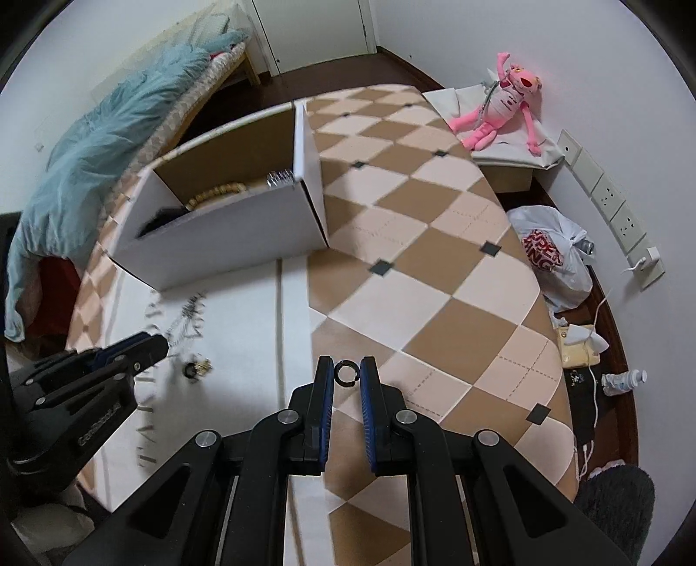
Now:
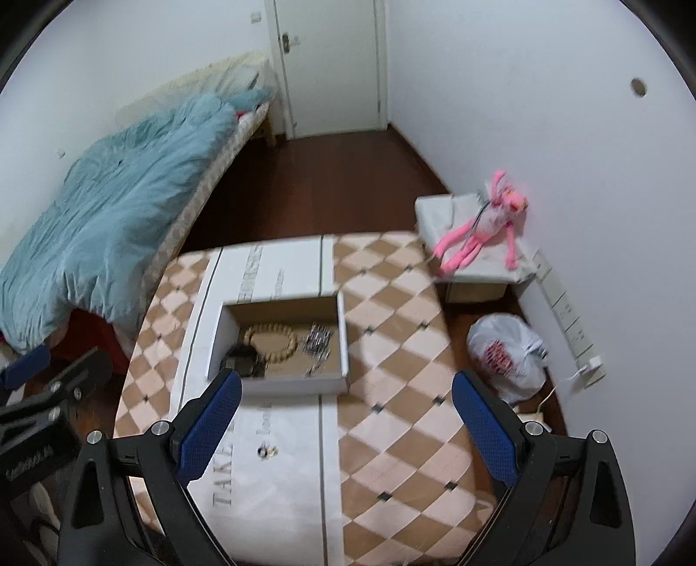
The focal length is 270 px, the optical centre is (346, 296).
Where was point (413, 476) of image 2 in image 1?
[468, 397]
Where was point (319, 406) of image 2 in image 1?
[277, 277]
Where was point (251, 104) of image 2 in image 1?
[225, 44]
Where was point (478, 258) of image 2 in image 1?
[495, 143]
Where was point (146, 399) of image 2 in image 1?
[85, 328]
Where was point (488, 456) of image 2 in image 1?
on the gripper
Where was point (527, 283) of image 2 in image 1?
[556, 170]
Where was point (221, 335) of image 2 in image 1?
[144, 200]
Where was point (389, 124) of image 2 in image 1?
[379, 47]
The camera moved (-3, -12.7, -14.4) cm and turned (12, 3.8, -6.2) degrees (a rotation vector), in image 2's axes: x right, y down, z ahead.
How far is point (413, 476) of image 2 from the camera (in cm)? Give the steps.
Same point in image 1: (468, 397)
Lens distortion: too large to triangulate
Depth ≈ 27.1 cm
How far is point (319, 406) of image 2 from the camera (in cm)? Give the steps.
Same point in image 1: (277, 277)
Lens distortion: too large to triangulate
Depth ≈ 33.9 cm
